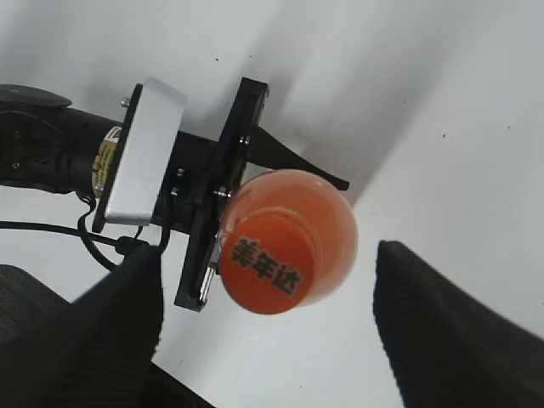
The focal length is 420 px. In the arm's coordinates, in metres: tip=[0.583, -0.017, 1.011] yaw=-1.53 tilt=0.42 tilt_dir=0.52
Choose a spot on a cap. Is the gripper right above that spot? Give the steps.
Cap: pixel (268, 264)
Where the gripper would land: (270, 275)
Offset right in the picture ≈ 0.000 m
Offset up in the picture ≈ 0.004 m
Picture right, in the arm's axes = (cos(yaw), sin(yaw)) = (cos(-1.53), sin(-1.53)) = (0.041, -0.999)
Picture up, in the arm's axes = (-sin(yaw), cos(yaw)) = (0.999, 0.041)
Move = offset right · picture right + offset up · picture up = 0.000 · (0.041, -0.999) + 0.004 · (0.999, 0.041) = (0.004, 0.000) m
Goal = tip + move = (0.583, -0.017) + (0.004, 0.000) = (0.587, -0.017) m
Distance to move = √(0.004² + 0.000²) = 0.004 m
Lined up (within 0.02 m)? 0.004 < 0.02, so yes
